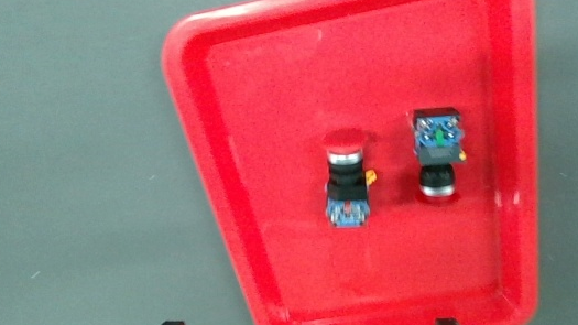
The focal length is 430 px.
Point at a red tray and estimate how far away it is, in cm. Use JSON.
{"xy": [268, 74], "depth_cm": 33.8}
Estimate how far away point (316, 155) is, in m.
0.37
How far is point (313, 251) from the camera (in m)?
0.41
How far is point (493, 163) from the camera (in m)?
0.37
